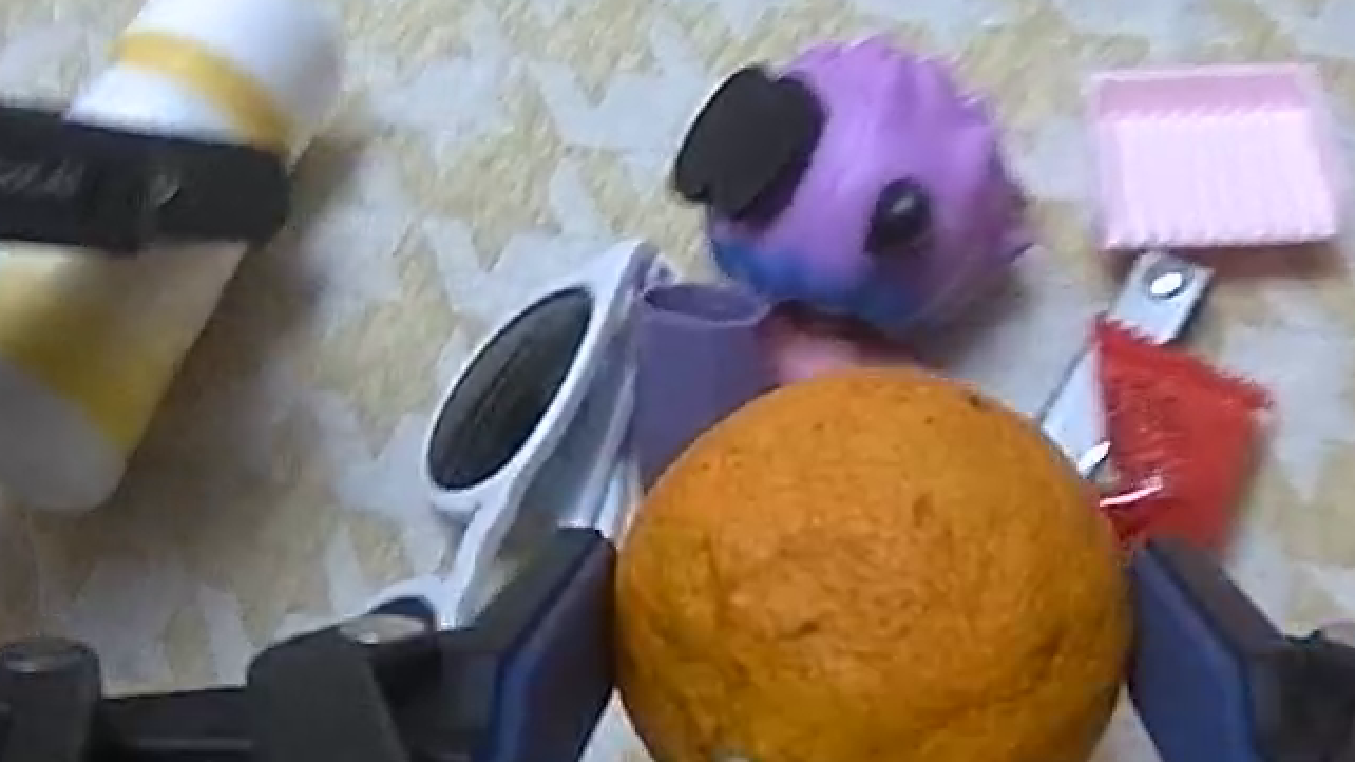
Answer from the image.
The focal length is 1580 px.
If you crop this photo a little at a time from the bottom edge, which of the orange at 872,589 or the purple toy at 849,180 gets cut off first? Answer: the orange
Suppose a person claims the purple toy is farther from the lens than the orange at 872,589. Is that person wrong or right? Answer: right
